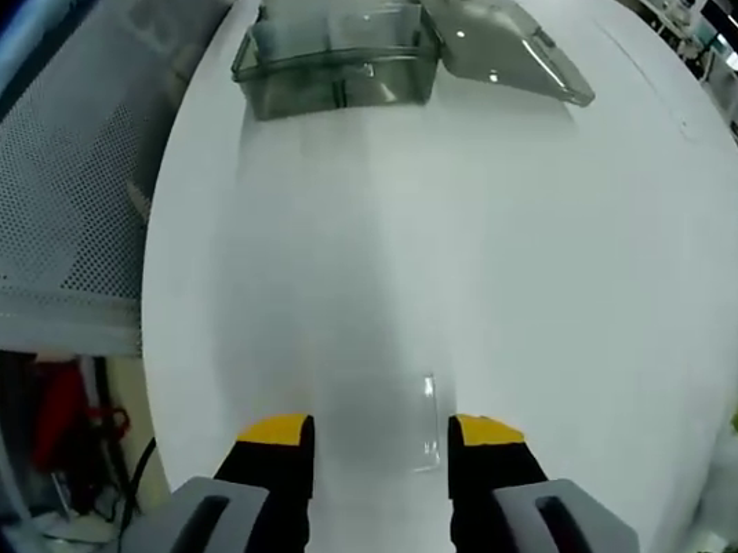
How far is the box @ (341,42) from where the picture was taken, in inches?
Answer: 7.1 in or so.
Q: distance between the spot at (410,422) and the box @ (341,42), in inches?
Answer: approx 10.5 in
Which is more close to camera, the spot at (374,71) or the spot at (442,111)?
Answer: I'd say the spot at (374,71).
